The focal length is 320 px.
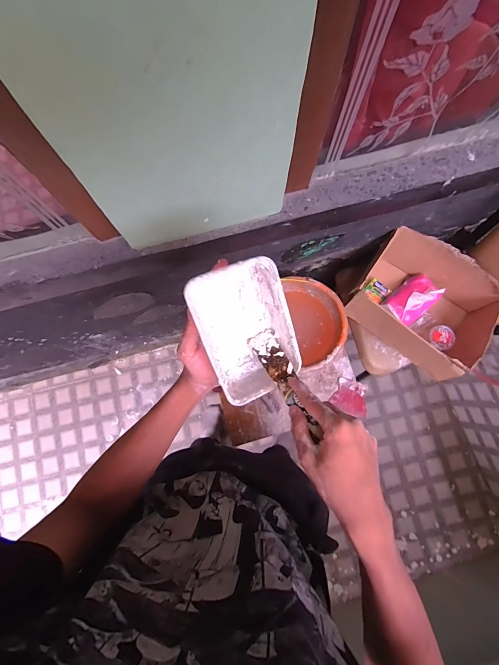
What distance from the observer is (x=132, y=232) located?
0.60m

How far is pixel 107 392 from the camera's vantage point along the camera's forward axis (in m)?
1.53

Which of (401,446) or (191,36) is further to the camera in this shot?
(401,446)

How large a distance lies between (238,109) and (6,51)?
0.800 ft

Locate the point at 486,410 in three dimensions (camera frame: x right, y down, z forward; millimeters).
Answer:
(944, 310, 1258)

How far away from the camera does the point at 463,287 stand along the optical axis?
95.4 centimetres

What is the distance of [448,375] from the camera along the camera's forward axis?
2.799 ft

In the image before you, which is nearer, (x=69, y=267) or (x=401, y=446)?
(x=69, y=267)

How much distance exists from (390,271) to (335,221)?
446mm

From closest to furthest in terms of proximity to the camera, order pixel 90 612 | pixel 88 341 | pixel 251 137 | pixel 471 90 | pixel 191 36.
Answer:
pixel 90 612
pixel 191 36
pixel 251 137
pixel 471 90
pixel 88 341

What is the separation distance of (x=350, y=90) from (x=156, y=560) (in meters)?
0.66

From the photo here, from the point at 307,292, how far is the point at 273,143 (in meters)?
0.53

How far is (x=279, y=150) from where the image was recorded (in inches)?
19.27

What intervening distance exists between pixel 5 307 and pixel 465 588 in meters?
1.89

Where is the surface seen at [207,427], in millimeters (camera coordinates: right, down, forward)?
(-196, 437, 1457)

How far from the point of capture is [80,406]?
1512 mm

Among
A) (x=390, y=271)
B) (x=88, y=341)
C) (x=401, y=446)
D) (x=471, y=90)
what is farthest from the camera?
(x=401, y=446)

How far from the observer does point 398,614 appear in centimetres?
31.2

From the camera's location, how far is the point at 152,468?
43.3 cm

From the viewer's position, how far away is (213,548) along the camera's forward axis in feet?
1.16

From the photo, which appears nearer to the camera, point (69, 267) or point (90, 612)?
point (90, 612)

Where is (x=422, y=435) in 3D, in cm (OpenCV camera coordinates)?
(80.7, 47.7, 147.1)

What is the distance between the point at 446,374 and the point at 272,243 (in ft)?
1.94
